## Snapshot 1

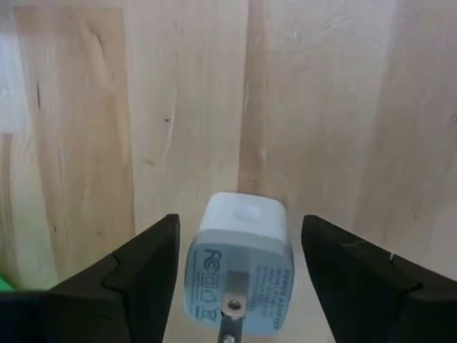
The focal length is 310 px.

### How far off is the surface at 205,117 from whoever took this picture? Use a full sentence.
The camera sees the surface at 205,117 at a depth of 12.0 centimetres.

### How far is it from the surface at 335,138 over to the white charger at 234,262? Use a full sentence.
The distance from the surface at 335,138 to the white charger at 234,262 is 6.1 centimetres.

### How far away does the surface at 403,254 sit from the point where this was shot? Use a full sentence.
As far as I can tell, the surface at 403,254 is 13.0 centimetres from the camera.

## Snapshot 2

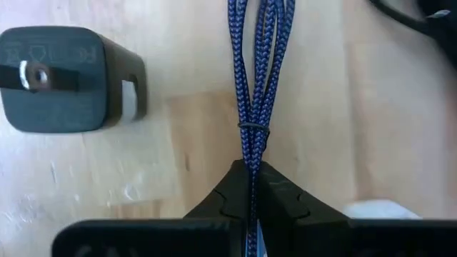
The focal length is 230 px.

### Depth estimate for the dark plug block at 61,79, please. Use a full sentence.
The photo places the dark plug block at 61,79 at a depth of 6.6 centimetres.

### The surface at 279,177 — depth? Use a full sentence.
The z-distance from the camera to the surface at 279,177 is 8.5 centimetres.

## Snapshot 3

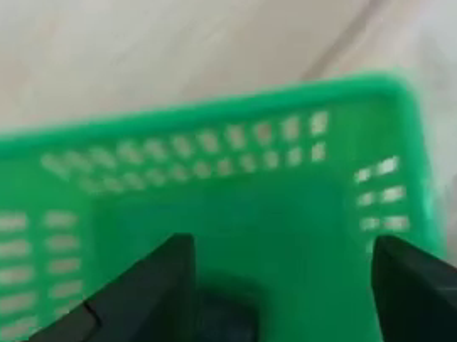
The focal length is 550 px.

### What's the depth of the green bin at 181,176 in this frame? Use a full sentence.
The green bin at 181,176 appears at a camera distance of 16.7 centimetres.

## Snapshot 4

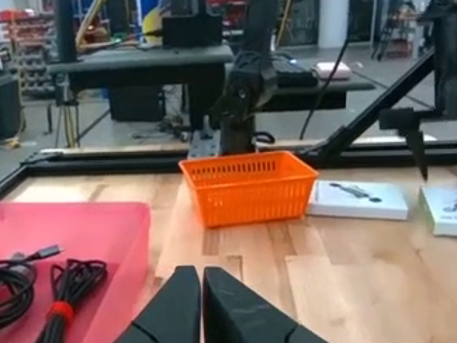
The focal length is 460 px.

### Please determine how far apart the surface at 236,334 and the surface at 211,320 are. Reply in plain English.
Straight-line distance, the surface at 236,334 to the surface at 211,320: 1.4 centimetres.

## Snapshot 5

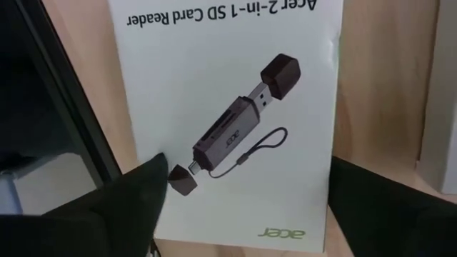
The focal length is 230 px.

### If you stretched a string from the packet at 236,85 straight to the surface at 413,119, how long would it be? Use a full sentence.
The distance from the packet at 236,85 to the surface at 413,119 is 7.4 centimetres.

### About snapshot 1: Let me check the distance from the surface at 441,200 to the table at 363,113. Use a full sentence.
As the crow flies, the surface at 441,200 to the table at 363,113 is 4.6 centimetres.

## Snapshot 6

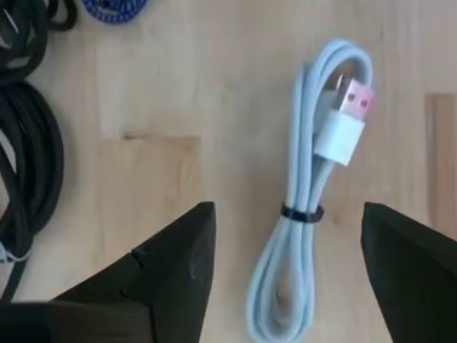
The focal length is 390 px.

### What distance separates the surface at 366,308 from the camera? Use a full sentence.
Relative to the camera, the surface at 366,308 sits at a depth of 15.0 centimetres.

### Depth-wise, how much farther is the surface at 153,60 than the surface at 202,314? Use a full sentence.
Subtracting the depth of the surface at 202,314 from that of the surface at 153,60 gives 7.1 centimetres.

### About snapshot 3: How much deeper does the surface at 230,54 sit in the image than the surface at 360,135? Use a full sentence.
The additional distance from the camera to the surface at 230,54, beyond the surface at 360,135, is 3.9 centimetres.

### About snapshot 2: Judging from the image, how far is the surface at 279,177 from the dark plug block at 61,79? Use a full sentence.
distance from the surface at 279,177 to the dark plug block at 61,79 is roughly 7.6 centimetres

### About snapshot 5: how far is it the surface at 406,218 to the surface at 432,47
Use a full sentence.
The surface at 406,218 and the surface at 432,47 sit about 6.4 centimetres from each other.

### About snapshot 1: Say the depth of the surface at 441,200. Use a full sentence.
The z-distance from the camera to the surface at 441,200 is 12.1 centimetres.

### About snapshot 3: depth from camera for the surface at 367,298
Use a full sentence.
Looking through the camera, the surface at 367,298 is about 16.9 centimetres away.

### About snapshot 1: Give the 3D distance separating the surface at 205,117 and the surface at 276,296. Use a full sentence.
The Euclidean distance from the surface at 205,117 to the surface at 276,296 measures 6.9 centimetres.

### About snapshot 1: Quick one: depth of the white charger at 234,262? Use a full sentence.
Relative to the camera, the white charger at 234,262 sits at a depth of 9.4 centimetres.

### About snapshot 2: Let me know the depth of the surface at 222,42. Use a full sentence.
The distance between the camera and the surface at 222,42 comes out to 11.0 centimetres.

